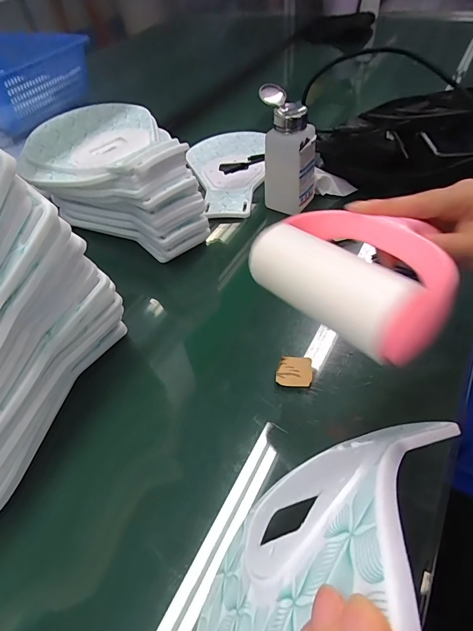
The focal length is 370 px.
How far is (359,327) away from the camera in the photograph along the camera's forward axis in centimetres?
19.4

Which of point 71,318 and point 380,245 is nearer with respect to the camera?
point 380,245

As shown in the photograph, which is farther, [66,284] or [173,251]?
[173,251]

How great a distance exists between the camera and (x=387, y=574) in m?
0.10

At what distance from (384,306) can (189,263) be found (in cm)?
36.5

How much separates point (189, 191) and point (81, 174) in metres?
0.13

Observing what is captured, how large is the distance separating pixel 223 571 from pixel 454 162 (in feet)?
1.66

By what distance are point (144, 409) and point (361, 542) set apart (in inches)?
15.35

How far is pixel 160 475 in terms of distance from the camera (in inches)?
21.63

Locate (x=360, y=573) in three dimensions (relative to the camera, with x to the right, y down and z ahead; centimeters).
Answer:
(3.7, 7.7, 11.0)

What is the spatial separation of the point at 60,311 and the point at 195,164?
16.40 inches

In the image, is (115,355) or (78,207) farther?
(78,207)

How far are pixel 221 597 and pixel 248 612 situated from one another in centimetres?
4.4

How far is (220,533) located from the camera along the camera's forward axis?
0.94m

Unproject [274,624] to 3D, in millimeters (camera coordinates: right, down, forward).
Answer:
(15, 121, 144)

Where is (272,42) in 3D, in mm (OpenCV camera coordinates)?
(115, -875, 1181)

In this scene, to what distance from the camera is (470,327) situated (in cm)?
38.1

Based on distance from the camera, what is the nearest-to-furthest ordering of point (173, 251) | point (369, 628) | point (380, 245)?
1. point (369, 628)
2. point (380, 245)
3. point (173, 251)

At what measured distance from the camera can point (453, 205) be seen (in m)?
0.24

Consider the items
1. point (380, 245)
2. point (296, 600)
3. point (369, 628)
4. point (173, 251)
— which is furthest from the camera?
point (173, 251)

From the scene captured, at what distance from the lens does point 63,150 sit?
1.571ft

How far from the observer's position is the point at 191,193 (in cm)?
43.5

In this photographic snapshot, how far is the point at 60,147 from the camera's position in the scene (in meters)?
0.48
